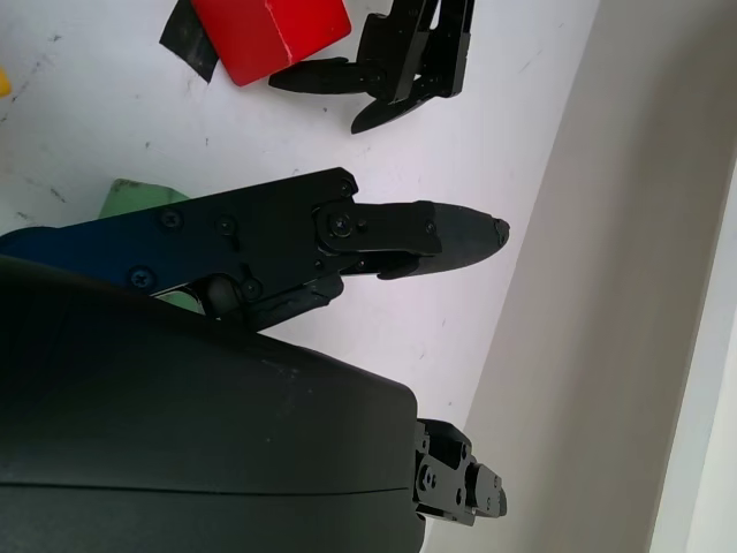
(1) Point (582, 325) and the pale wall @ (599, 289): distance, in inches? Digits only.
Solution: 2.5
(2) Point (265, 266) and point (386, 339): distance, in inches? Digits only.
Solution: 13.4
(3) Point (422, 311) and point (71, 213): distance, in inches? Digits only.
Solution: 13.1
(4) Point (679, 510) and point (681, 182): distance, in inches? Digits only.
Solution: 18.7
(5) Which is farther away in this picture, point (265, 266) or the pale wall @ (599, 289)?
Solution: pale wall @ (599, 289)
